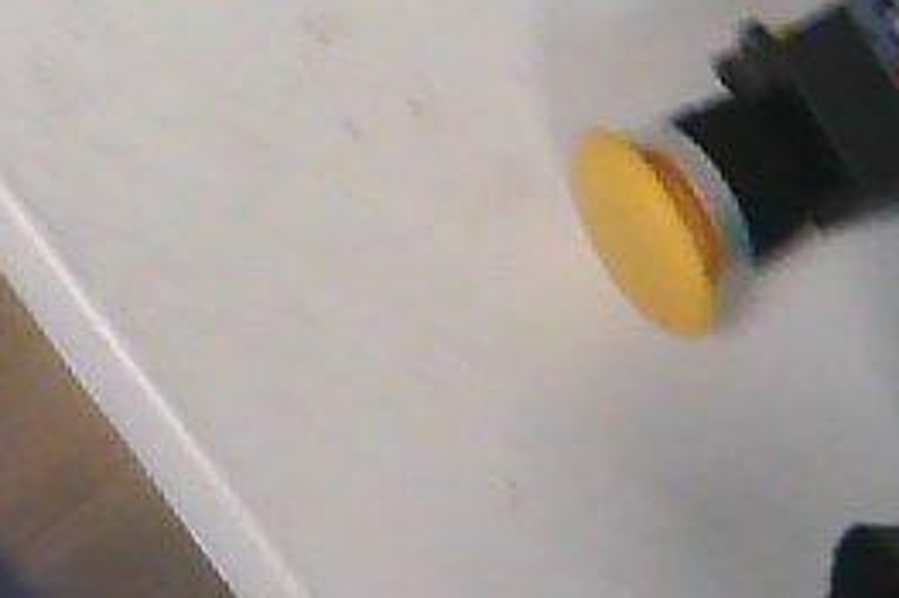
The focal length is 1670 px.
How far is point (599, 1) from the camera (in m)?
0.323
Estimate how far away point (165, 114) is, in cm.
31.6
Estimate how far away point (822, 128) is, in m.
0.290
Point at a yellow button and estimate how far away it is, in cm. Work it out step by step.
Pixel: (658, 237)
Edge pixels: (598, 132), (707, 329)
Size in the image = sqrt((707 - 598)**2 + (329 - 132)**2) = 225 px
Actual size ~ 4.0 cm
Distance from the camera = focal length * actual size / size in the image = 1670 * 4.0 / 225 = 29.7 cm
